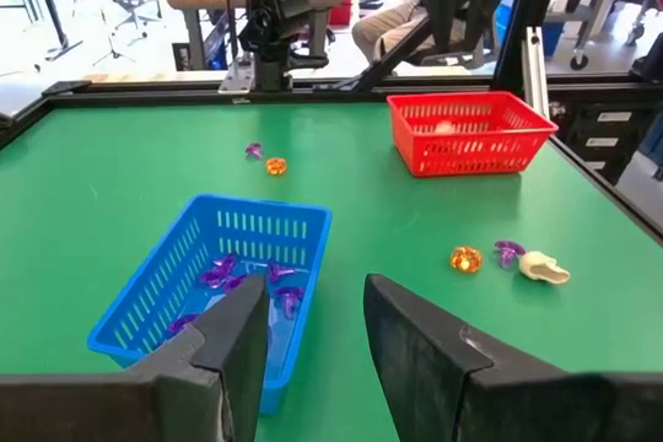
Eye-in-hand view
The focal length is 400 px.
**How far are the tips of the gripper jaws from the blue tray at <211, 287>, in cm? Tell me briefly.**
Around 21.3 centimeters, I'd say.

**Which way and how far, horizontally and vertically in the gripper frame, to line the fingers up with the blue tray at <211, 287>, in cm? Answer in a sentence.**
Go 6.3 centimeters to the left and 9.8 centimeters down.

